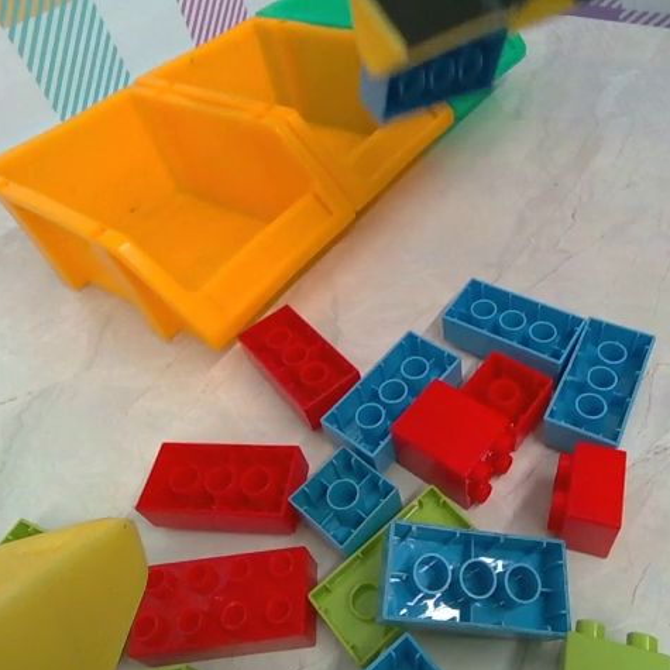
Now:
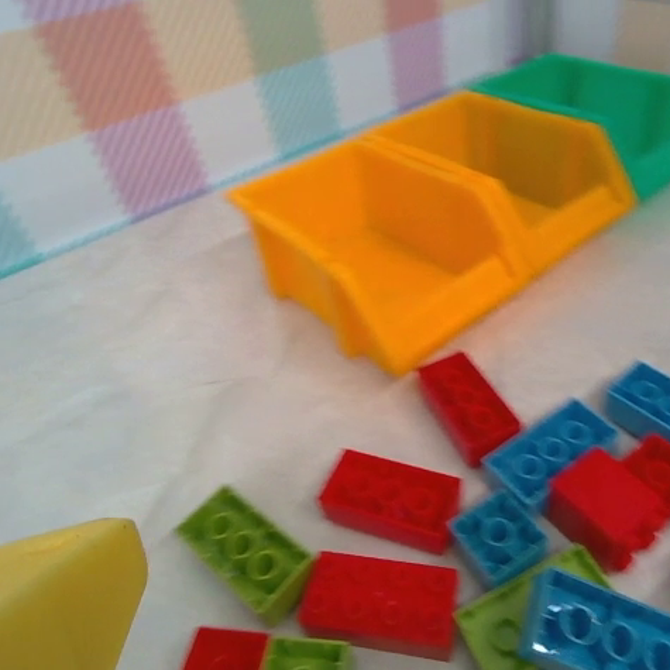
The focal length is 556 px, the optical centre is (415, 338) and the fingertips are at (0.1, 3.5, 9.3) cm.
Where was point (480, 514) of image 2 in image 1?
[325, 479]
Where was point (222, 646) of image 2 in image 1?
out of view
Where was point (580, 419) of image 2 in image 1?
[419, 353]
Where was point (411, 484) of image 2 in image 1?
[243, 465]
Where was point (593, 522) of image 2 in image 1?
[440, 460]
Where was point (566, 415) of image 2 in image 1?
[404, 352]
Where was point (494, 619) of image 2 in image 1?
[353, 588]
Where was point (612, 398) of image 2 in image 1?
[450, 324]
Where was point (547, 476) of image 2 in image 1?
[391, 421]
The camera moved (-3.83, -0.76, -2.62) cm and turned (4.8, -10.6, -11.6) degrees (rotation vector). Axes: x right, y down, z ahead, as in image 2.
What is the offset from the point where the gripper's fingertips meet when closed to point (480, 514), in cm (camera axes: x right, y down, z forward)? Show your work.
Match in image 1: (325, 479)
Lens distortion: small
With the camera's turn undone = (325, 479) rotated by (-4.8, 10.6, 11.6) degrees = (396, 516)
Shift in x = 396 - 480 = -84 px
Pixels from centre = 396 - 415 = -19 px
Depth = (focal length · move right - pixels from centre · move ahead) / shift = (556 · (-3.83) - (-19) · (-2.62)) / (-84) = (-2129.48 - 49.78) / (-84) = -2179.26 / (-84) = 25.9 cm
Right of the camera = (x - centre x) · depth / focal length = (480 - 415) · 25.9 / 556 = 3.0 cm
Down from the camera = (y - centre y) · depth / focal length = (514 - 338) · 25.9 / 556 = 8.2 cm
From the fingertips = (right, down, depth) - fingertips = (3.0, 8.2, 25.9) - (0.1, 3.5, 9.3) = (2.9, 4.7, 16.6) cm
Would the fingertips close on that exact spot? no
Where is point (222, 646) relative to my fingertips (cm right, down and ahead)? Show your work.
Match in image 1: out of view, so can't triangulate
Depth by eye ≈ 21.7 cm
Right of the camera ≈ -7.6 cm
Down from the camera ≈ 12.2 cm
From the fingertips = (right, down, depth) - fingertips = (-7.6, 12.2, 21.7) - (0.1, 3.5, 9.3) = (-7.7, 8.7, 12.4) cm
Would the fingertips close on that exact spot? no
